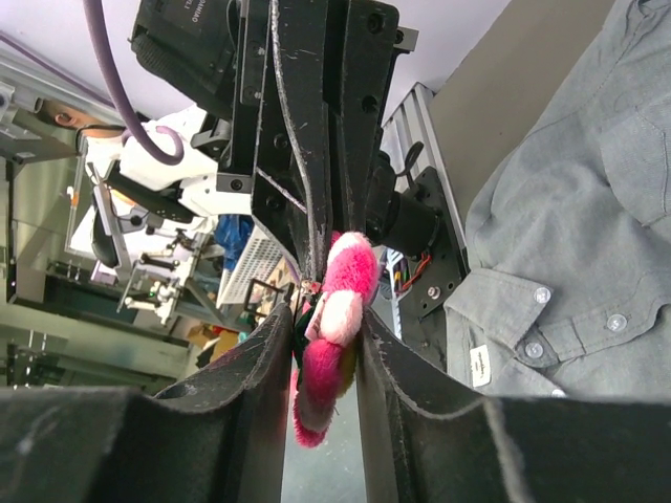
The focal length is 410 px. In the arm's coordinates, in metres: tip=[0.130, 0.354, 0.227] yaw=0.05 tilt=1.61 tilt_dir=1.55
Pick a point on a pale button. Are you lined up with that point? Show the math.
Pale button: at (541, 296)
Spot straight below the gripper: (648, 427)
Error right in the picture ≈ -0.017 m
Error up in the picture ≈ 0.099 m
Picture right, in the arm's axes = (cos(yaw), sin(yaw)) = (cos(0.05), sin(0.05)) = (0.999, 0.050)
Picture up, in the arm's axes = (-sin(yaw), cos(yaw)) = (-0.050, 0.999)
Move = error right · picture right + error up · picture up = -0.017 · (0.999, 0.050) + 0.099 · (-0.050, 0.999) = (-0.022, 0.098) m
Target = tip + move = (0.130, 0.354) + (-0.022, 0.098) = (0.108, 0.452) m
Length of the move = √((-0.022)² + 0.098²) = 0.100 m
Lined up (within 0.02 m)? 0.100 ≥ 0.02, so no
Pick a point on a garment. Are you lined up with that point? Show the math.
Garment: at (558, 313)
Spot straight below the gripper: (648, 427)
Error right in the picture ≈ -0.018 m
Error up in the picture ≈ 0.089 m
Picture right, in the arm's axes = (cos(yaw), sin(yaw)) = (cos(0.05), sin(0.05)) = (0.999, 0.050)
Picture up, in the arm's axes = (-sin(yaw), cos(yaw)) = (-0.050, 0.999)
Move = error right · picture right + error up · picture up = -0.018 · (0.999, 0.050) + 0.089 · (-0.050, 0.999) = (-0.022, 0.088) m
Target = tip + move = (0.130, 0.354) + (-0.022, 0.088) = (0.108, 0.442) m
Length of the move = √((-0.022)² + 0.088²) = 0.091 m
Lined up (within 0.02 m)? 0.091 ≥ 0.02, so no
